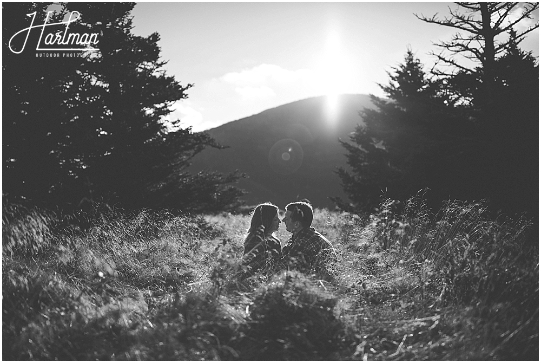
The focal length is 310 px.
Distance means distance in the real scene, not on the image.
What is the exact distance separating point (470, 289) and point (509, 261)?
64cm

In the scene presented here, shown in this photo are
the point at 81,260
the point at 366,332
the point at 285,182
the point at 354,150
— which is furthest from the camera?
the point at 285,182

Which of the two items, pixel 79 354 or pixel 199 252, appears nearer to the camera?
pixel 79 354

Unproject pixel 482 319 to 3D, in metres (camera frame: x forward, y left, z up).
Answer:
(2.50, -1.71, -1.11)

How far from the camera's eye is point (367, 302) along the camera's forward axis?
3266 mm

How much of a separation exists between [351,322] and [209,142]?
8383 mm

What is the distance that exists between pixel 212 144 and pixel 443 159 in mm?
6925

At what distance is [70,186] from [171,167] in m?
2.78

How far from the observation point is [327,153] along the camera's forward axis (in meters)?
30.5

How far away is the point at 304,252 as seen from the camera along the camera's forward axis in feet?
13.2

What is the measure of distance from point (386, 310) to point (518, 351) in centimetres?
102

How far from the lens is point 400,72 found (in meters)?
11.4

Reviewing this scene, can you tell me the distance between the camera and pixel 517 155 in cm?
683

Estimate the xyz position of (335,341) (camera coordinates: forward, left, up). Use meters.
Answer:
(2.57, -0.53, -1.32)

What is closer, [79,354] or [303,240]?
[79,354]

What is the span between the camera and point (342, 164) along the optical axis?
1063 inches

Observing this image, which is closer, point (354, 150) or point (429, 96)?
point (429, 96)

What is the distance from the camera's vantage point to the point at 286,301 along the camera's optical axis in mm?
2766

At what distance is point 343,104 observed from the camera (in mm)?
37469

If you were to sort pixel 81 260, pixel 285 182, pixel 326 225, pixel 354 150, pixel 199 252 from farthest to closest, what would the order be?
pixel 285 182
pixel 354 150
pixel 326 225
pixel 199 252
pixel 81 260

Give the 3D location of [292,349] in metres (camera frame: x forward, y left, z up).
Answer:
(2.46, -0.17, -1.33)

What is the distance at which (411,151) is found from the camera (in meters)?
9.16

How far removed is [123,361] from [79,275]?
1.82 m
